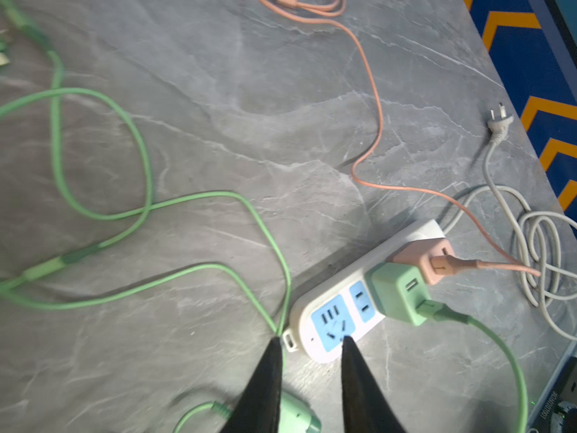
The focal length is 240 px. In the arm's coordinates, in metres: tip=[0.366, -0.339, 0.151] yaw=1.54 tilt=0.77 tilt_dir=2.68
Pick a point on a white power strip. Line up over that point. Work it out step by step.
White power strip: pixel (334, 311)
Where the gripper would land: (259, 305)
Gap right in the picture ≈ 0.061 m
Gap up in the picture ≈ -0.006 m
Picture right, in the arm's axes = (cos(yaw), sin(yaw)) = (cos(1.54), sin(1.54)) = (0.031, 1.000)
Picture up, in the arm's axes = (-sin(yaw), cos(yaw)) = (-1.000, 0.031)
Move = gap right × picture right + gap up × picture up = 0.061 × (0.031, 1.000) + (-0.006) × (-1.000, 0.031) = (0.008, 0.061) m
Target = tip + move = (0.366, -0.339) + (0.008, 0.061) = (0.374, -0.278) m
Distance to move = √(0.008² + 0.061²) = 0.062 m
Already lined up (within 0.02 m)? 0.062 ≥ 0.02, so no
